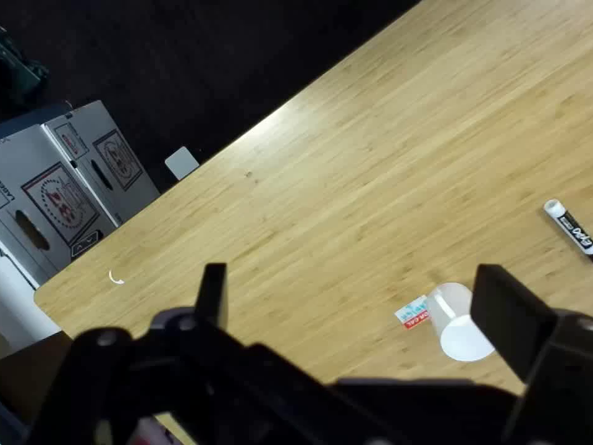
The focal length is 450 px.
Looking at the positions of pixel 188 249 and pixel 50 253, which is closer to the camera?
pixel 188 249

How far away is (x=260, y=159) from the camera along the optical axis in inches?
22.90

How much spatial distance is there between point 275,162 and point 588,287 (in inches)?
18.58

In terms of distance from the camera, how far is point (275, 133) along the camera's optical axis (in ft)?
1.871

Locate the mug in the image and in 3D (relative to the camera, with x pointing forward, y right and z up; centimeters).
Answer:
(463, 337), at (58.6, 21.0, -14.5)

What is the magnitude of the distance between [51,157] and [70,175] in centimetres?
5.5

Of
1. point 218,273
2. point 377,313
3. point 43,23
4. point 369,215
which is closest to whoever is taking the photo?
point 218,273

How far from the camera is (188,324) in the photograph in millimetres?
112

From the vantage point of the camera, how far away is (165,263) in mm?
640

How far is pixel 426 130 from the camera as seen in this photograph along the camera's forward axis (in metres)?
0.569

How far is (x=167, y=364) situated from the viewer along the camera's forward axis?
109 millimetres

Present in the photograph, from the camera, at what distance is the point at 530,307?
0.433 ft

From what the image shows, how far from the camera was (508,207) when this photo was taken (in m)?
0.610

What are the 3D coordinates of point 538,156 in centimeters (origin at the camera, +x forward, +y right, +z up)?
(58.3, 29.9, 8.2)

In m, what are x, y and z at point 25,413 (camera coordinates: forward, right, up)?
(0.962, -0.596, -0.420)

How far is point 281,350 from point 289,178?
0.277 metres

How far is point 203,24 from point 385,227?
91.7 cm

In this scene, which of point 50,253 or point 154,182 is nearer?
point 50,253
